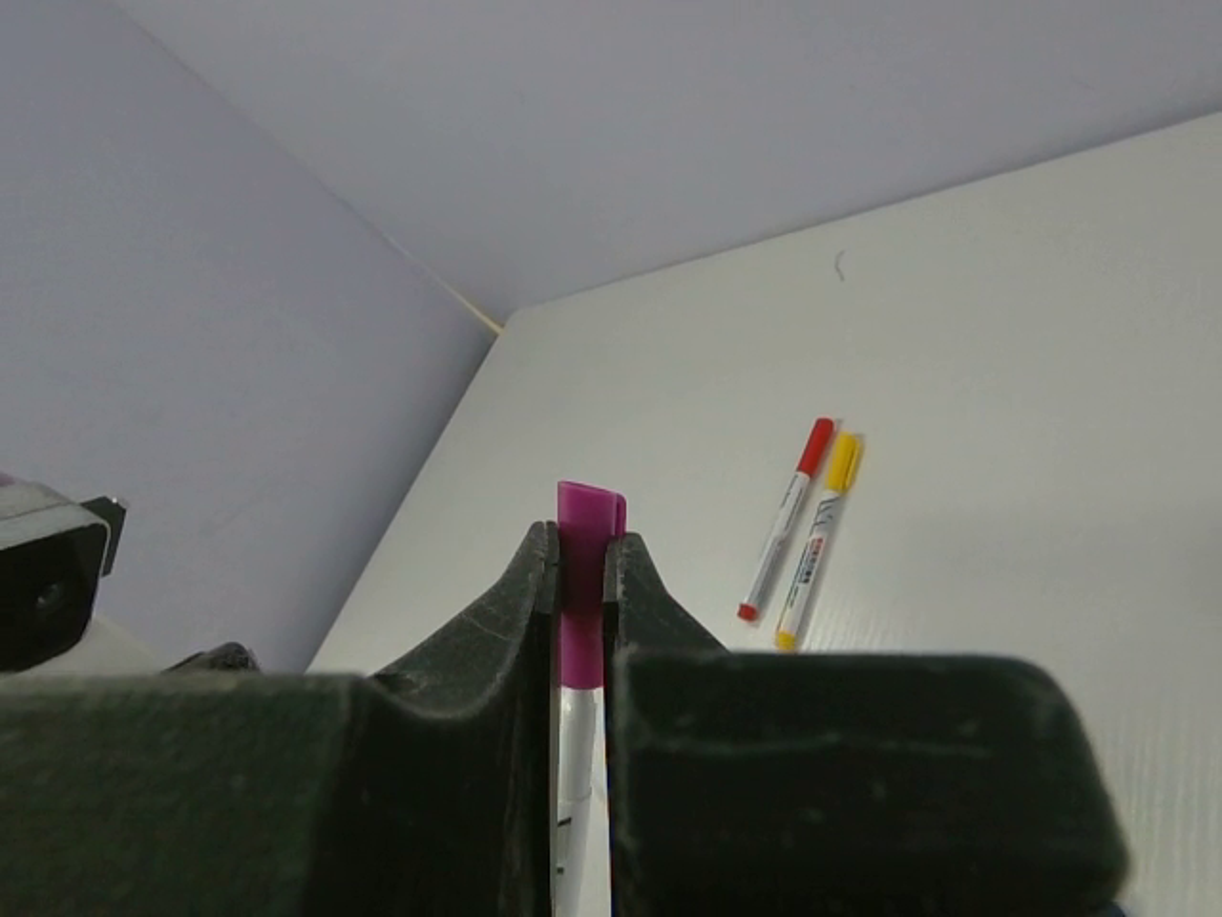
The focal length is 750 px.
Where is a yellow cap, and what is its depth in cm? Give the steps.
Location: (842, 469)
Endpoints: (838, 489), (849, 434)
Size in the image = √((849 − 838)² + (489 − 434)²) = 56 px
Actual size ≈ 3.6 cm
Distance from the camera = focal length × actual size ÷ size in the image = 750 × 3.6 ÷ 56 = 48.2 cm
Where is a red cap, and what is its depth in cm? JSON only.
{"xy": [821, 434], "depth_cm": 48.3}
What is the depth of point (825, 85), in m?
0.527
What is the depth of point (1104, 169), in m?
0.467
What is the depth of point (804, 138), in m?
0.573
